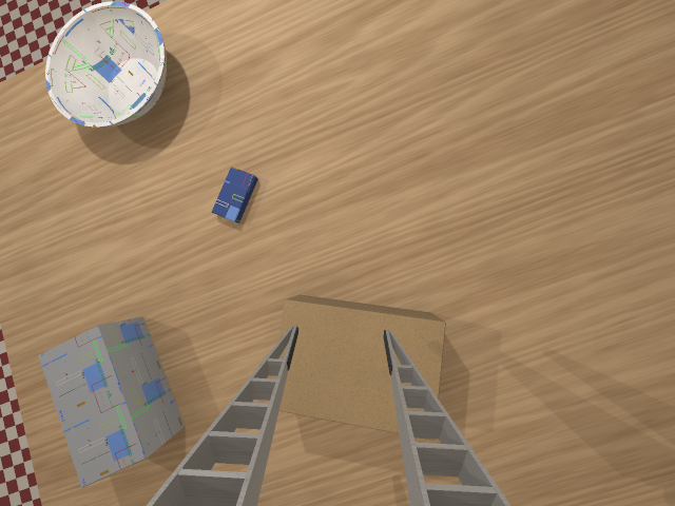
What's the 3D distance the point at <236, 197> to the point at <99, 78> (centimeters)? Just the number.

22.7

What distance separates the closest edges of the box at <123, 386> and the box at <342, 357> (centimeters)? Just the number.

12.0

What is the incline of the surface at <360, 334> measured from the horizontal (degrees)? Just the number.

0

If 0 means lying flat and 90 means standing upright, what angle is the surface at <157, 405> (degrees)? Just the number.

90

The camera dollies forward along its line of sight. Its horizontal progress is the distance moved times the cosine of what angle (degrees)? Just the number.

82

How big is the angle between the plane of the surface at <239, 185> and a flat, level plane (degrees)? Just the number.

0

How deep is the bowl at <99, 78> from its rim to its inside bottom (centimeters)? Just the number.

3.5

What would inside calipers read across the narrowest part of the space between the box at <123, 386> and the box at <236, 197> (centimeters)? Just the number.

13.8

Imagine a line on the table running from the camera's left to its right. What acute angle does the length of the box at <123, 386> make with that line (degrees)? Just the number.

64

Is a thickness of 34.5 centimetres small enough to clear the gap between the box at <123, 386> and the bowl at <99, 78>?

no

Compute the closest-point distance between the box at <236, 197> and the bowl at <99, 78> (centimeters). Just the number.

10.0

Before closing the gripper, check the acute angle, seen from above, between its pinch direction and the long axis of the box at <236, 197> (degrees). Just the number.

70

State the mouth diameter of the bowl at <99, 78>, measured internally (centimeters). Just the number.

12.8

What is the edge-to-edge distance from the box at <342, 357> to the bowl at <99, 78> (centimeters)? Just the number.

24.4

